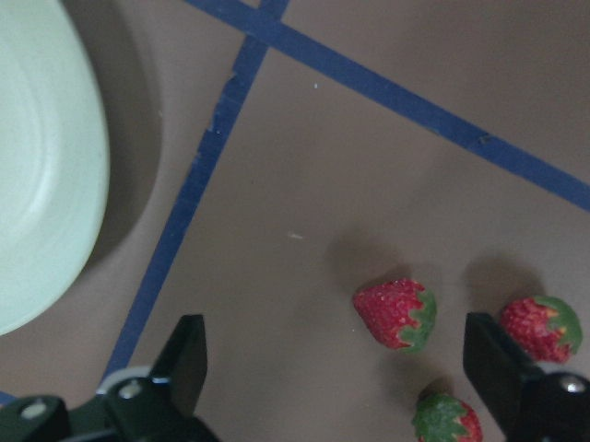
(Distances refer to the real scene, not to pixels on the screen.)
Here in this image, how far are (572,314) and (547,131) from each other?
80mm

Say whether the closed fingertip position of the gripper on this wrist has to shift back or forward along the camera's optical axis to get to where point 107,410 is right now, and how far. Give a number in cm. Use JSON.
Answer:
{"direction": "back", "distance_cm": 6.6}

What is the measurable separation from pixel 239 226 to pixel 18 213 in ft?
0.314

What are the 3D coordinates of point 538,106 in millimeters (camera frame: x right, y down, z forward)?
(94, -45, 172)

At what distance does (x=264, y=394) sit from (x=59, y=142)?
158mm

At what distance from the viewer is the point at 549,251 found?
195 mm

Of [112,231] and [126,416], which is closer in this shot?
[126,416]

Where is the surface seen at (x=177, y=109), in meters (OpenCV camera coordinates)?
(-0.051, -0.045, 0.177)

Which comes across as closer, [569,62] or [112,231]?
[569,62]

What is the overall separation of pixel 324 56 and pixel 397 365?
0.503 ft

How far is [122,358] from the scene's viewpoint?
0.226 meters

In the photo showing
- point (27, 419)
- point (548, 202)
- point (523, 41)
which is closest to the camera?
point (27, 419)

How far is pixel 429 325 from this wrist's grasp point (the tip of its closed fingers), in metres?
0.048

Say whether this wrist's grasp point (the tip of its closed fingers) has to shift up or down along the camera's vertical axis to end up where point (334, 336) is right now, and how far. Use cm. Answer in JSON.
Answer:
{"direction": "down", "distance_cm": 2.0}

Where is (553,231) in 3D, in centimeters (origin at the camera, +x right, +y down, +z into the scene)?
(11.2, 0.5, 19.1)

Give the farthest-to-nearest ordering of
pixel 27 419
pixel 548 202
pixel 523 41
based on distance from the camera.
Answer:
pixel 548 202 > pixel 523 41 > pixel 27 419

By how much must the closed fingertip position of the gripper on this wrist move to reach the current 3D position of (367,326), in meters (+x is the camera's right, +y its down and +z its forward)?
(0.018, 0.010, 0.037)

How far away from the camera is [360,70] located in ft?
0.557

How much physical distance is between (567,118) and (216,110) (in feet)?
0.467

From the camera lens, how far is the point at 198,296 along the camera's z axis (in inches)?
8.27

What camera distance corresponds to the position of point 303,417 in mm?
236

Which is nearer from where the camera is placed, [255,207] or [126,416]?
[126,416]

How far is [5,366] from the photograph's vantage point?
0.758 ft

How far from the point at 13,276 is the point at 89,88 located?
0.097 meters

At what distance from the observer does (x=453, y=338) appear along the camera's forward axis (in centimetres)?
21.3

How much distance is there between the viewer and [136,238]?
19.9 centimetres

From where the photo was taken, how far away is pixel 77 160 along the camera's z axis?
0.172 metres
